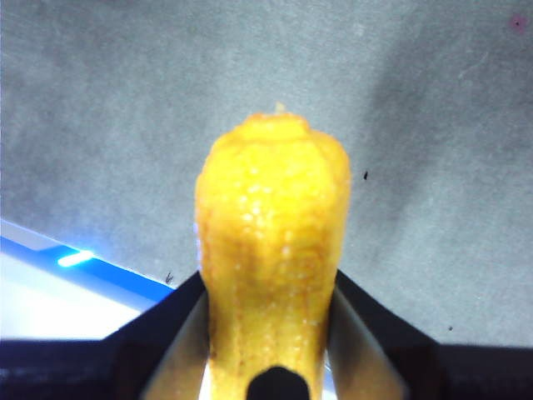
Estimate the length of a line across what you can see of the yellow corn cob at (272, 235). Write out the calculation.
Physical size ~ 7.0 cm
Endpoints: (272, 115), (272, 365)
Size in the image = 365 - 115 = 250 px
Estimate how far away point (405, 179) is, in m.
0.26
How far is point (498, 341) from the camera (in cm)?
27.5
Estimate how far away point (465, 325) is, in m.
0.28
